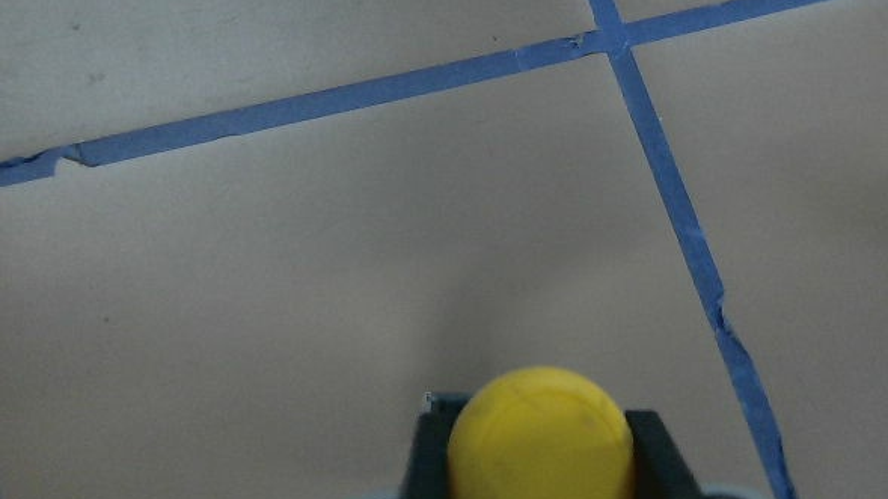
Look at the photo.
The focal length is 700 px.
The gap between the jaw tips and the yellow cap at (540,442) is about 0.027 meters.
